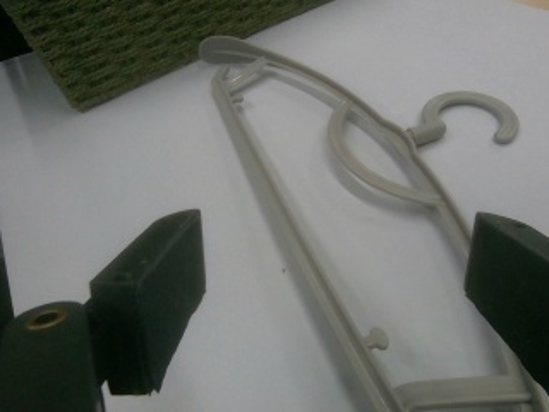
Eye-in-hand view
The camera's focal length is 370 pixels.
lens-to-spot at pixel (529, 342) distance: 7.5 centimetres
the spot at pixel (534, 28) or the spot at pixel (30, 296) in front: The spot at pixel (30, 296)
sensor-to-spot at pixel (191, 134) distance: 30.8 centimetres
the spot at pixel (488, 36) distance from lens: 32.9 centimetres
nearest pick (the spot at pixel (311, 196), the spot at pixel (265, 278)): The spot at pixel (265, 278)
straight-line distance the spot at pixel (30, 296) to the spot at pixel (265, 278): 14.2 centimetres
3D distance between the spot at pixel (488, 36) and the spot at pixel (529, 342): 34.6 centimetres
dist the spot at pixel (191, 134) to the spot at pixel (534, 28): 32.6 centimetres
